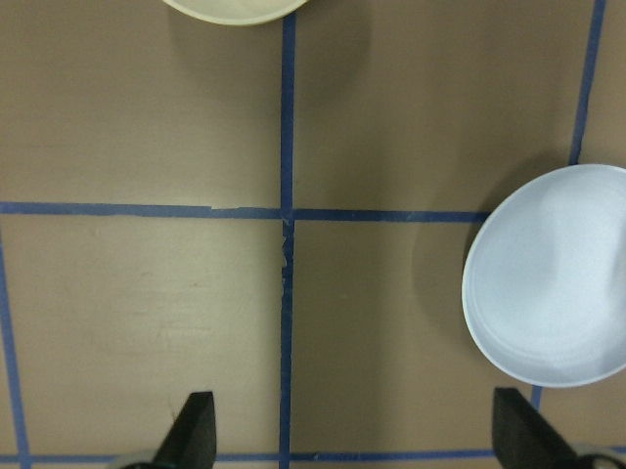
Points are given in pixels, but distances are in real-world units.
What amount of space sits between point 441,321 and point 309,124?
0.699 ft

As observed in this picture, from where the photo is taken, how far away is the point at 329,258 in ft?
1.296

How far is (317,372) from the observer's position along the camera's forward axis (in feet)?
1.373

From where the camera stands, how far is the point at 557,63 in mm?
369

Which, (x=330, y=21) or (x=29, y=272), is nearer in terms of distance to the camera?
(x=330, y=21)

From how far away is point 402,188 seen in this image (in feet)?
1.264

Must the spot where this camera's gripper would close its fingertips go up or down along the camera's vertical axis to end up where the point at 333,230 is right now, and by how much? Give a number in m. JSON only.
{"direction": "up", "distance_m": 0.063}

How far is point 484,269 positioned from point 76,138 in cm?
35.8

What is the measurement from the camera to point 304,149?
1.224 feet

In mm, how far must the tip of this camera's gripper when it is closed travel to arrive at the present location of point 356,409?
291

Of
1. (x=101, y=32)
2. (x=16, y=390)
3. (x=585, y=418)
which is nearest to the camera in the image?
(x=101, y=32)

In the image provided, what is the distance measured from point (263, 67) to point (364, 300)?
214 mm

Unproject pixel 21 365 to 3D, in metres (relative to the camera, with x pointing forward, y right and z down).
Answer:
(0.400, -0.261, 0.115)

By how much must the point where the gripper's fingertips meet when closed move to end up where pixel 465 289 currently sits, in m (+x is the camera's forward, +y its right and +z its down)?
(0.217, 0.112, -0.013)

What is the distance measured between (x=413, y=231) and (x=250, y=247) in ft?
0.463

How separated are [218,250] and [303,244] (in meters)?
0.073

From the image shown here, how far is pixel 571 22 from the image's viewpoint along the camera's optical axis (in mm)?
363

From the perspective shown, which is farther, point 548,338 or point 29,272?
point 548,338

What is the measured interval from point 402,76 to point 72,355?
370 mm

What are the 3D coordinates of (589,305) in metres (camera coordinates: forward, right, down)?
(0.419, 0.254, 0.064)

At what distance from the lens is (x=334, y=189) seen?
0.382 m

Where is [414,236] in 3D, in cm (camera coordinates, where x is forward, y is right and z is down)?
(39.6, 8.6, 0.0)

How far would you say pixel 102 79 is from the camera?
35.2 cm

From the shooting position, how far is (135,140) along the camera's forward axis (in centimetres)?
36.3

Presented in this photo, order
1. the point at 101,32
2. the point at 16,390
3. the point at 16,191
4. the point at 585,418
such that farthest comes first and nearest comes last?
the point at 585,418 → the point at 16,390 → the point at 16,191 → the point at 101,32

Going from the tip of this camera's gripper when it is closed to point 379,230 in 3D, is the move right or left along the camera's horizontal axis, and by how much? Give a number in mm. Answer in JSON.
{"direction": "right", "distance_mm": 42}

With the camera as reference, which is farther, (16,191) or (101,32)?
(16,191)
